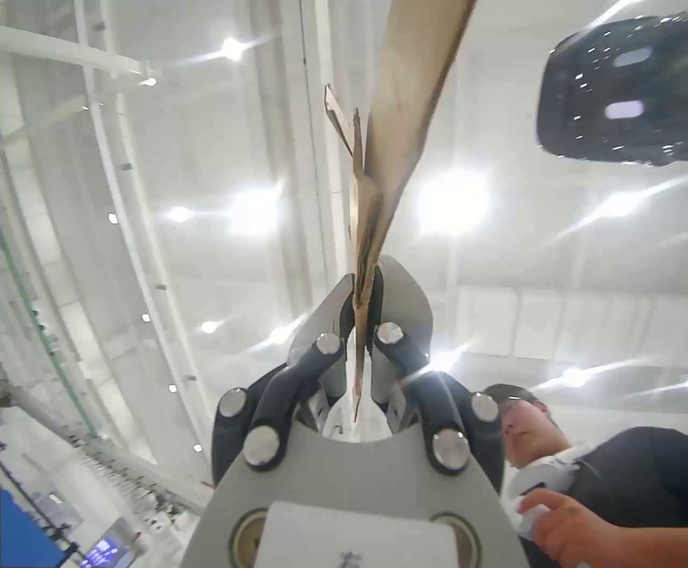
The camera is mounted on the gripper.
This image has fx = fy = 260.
Seen from the camera, the spot at pixel (234, 30) lies at a depth of 3.17 m.
The spot at pixel (487, 137) sits 2.80 m from the camera.
In camera coordinates, the spot at pixel (132, 61) has a depth of 3.04 m.
When the spot at pixel (420, 252) and the spot at pixel (632, 250) are compared by distance to the camera, the closer is the spot at pixel (632, 250).
The spot at pixel (486, 181) lies at roughly 2.98 m from the camera.
The distance between the camera and the spot at pixel (273, 224) comes out to 4.01 m.
